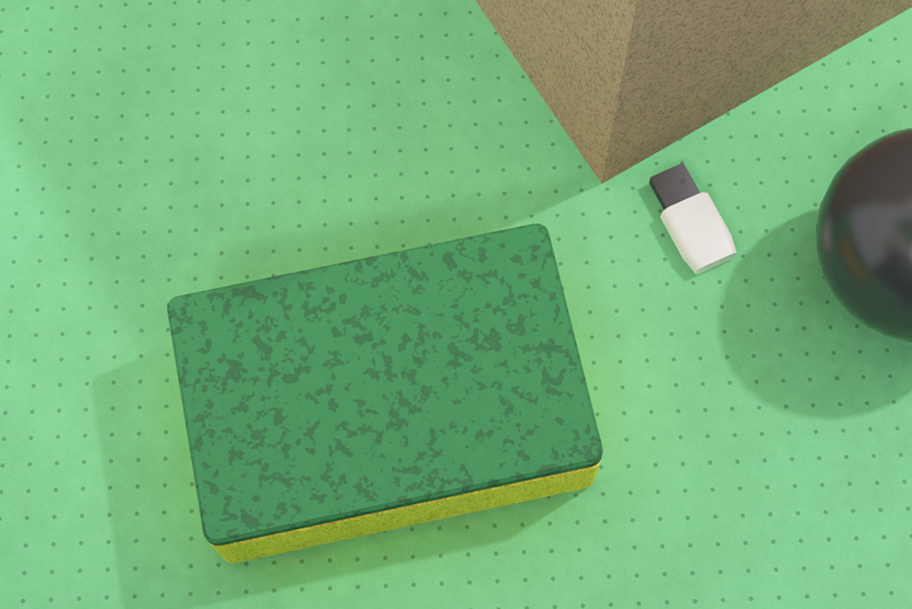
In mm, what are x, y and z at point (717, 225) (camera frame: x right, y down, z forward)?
(82, -25, 493)

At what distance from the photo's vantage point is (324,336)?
453 millimetres

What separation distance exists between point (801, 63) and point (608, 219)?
8.3 cm

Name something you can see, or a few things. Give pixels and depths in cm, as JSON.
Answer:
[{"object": "sponge", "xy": [382, 393], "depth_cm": 44.8}]

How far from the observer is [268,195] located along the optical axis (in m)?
0.506

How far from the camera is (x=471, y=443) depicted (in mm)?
443

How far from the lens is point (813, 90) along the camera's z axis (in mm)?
516

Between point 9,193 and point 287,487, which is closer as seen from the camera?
point 287,487

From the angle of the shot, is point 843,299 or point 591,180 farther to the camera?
point 591,180

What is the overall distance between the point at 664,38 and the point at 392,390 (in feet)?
0.405

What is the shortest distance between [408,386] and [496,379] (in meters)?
0.025

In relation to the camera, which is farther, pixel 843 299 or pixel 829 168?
pixel 829 168

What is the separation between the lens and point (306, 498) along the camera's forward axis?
43.8 centimetres

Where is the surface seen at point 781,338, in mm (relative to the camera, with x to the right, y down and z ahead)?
(101, 10, 488)

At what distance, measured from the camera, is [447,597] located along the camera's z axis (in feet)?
1.522

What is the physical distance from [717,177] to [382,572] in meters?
0.164

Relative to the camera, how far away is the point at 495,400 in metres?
0.447

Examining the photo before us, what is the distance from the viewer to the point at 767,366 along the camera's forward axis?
486 mm
